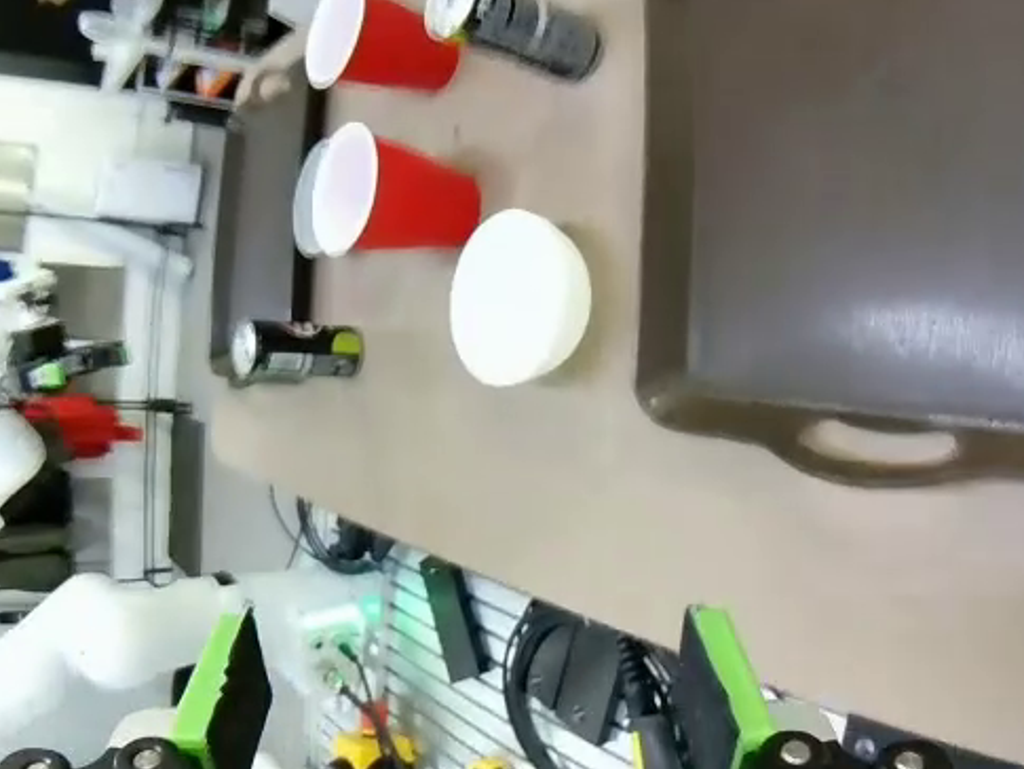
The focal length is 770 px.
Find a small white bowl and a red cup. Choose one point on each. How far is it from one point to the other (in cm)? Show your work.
Small white bowl: pixel (520, 309), depth ≈ 47.8 cm
Red cup: pixel (385, 197), depth ≈ 52.1 cm
Difference in the image plane ≈ 12.4 cm
Depth difference = 52.1 − 47.8 = 4.3 cm
Straight-line distance = √(difference in the image plane² + depth difference²) = √(12.4² + 4.3²) = 13.1 cm
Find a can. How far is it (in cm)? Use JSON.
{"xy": [473, 7], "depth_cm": 41.6}
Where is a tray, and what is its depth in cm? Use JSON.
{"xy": [881, 246], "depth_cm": 32.8}
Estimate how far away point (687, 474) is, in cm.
43.1
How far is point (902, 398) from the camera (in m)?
0.321
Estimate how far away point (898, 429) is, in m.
0.321
